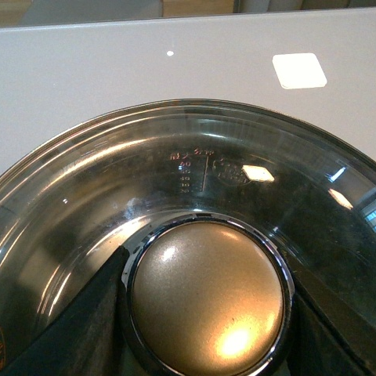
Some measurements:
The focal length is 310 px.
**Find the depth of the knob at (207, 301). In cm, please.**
Approximately 7.8 cm

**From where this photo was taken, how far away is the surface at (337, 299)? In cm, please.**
Approximately 7.6 cm

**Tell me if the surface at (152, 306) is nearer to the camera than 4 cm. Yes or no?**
No

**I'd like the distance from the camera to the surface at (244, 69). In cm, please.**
Approximately 42.6 cm

